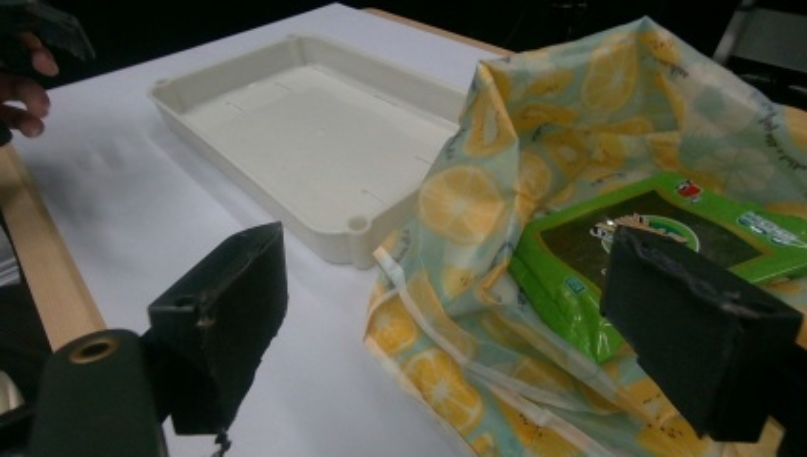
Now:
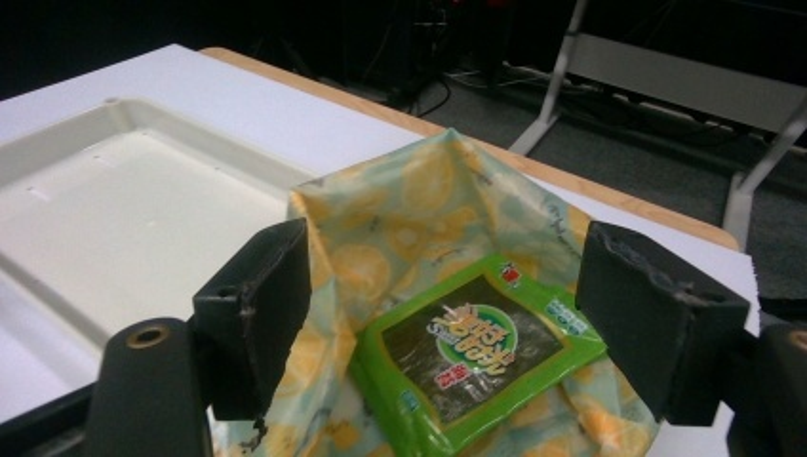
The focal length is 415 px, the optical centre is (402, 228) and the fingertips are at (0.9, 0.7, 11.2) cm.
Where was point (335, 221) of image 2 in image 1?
[509, 111]
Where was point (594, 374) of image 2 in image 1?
[801, 289]
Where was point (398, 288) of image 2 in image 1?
[554, 201]
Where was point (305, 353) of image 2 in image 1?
[482, 211]
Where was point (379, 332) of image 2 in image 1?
[537, 231]
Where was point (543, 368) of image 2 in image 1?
[734, 272]
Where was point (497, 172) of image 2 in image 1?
[695, 62]
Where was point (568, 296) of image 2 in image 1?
[765, 211]
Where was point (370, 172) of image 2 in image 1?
[556, 54]
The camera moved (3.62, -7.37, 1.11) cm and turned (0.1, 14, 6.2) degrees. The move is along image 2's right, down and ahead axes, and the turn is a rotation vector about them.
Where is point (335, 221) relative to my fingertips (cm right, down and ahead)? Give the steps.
Same point in image 1: (509, 111)
Lens distortion: small
Without the rotation = (509, 111) rotated by (-0.1, -14, -6.2) degrees = (393, 110)
Disparity in y = 110 − 221 = -111 px
Pixels from centre = 110 − 228 = -118 px
Depth = (focal length × move down − pixels from centre × move ahead) ÷ disparity = (415 × (-7.37) − (-118) × 1.11) ÷ (-111) = (-3058.55 − (-130.98)) ÷ (-111) = -2927.57 ÷ (-111) = 26.4 cm
Right of the camera = (x − centre x) × depth ÷ focal length = (335 − 402) × 26.4 ÷ 415 = -4.3 cm
Down from the camera = (y − centre y) × depth ÷ focal length = (221 − 228) × 26.4 ÷ 415 = -0.4 cm
From the fingertips = (right, down, depth) − fingertips = (-4.3, -0.4, 26.4) − (0.9, 0.7, 11.2) = (-5.2, -1.1, 15.2) cm
Between the fingers? no
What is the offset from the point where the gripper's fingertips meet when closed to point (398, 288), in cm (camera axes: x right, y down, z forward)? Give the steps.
Same point in image 1: (554, 201)
Lens distortion: small
Without the rotation = (554, 201) rotated by (-0.1, -14, -6.2) degrees = (443, 193)
Disparity in y = 193 − 288 = -95 px
Pixels from centre = 193 − 228 = -35 px
Depth = (focal length × move down − pixels from centre × move ahead) ÷ disparity = (415 × (-7.37) − (-35) × 1.11) ÷ (-95) = (-3058.55 − (-38.85)) ÷ (-95) = -3019.7 ÷ (-95) = 31.8 cm
Right of the camera = (x − centre x) × depth ÷ focal length = (398 − 402) × 31.8 ÷ 415 = -0.3 cm
Down from the camera = (y − centre y) × depth ÷ focal length = (288 − 228) × 31.8 ÷ 415 = 4.6 cm
From the fingertips = (right, down, depth) − fingertips = (-0.3, 4.6, 31.8) − (0.9, 0.7, 11.2) = (-1.2, 3.9, 20.6) cm
Between the fingers? no
